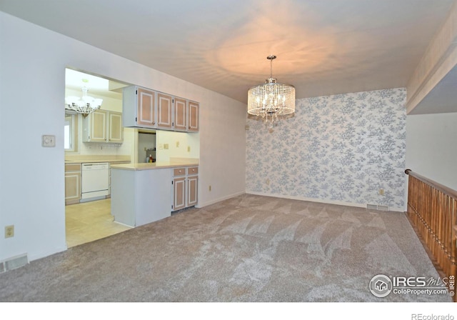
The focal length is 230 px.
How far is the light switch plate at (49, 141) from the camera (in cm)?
249.8
